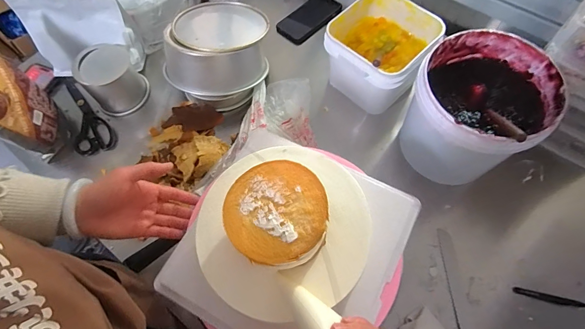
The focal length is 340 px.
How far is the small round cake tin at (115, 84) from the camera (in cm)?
69.0
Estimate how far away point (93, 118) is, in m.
0.704
